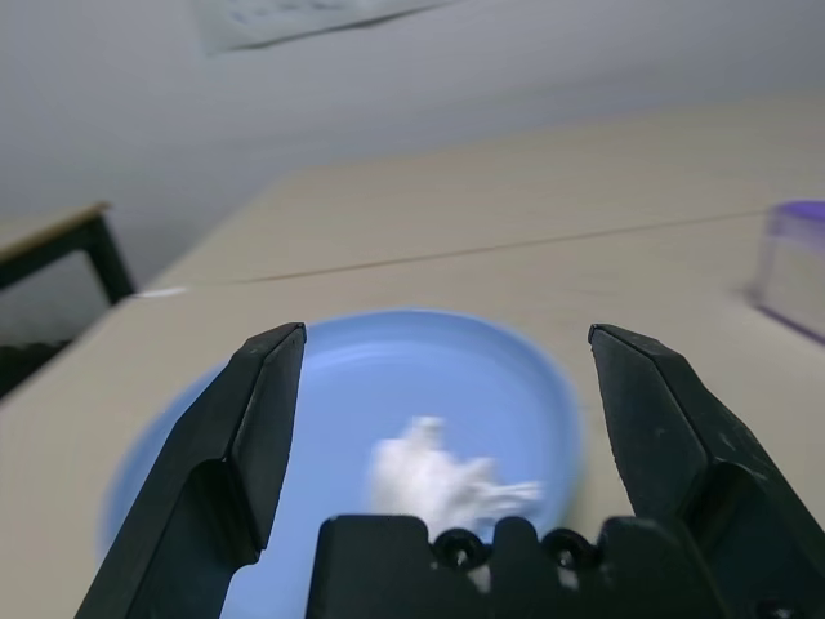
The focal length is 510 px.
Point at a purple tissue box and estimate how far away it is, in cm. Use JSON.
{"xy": [789, 293], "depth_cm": 27.1}
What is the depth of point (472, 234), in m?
0.502
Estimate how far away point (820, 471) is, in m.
0.191
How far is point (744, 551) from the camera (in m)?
0.073
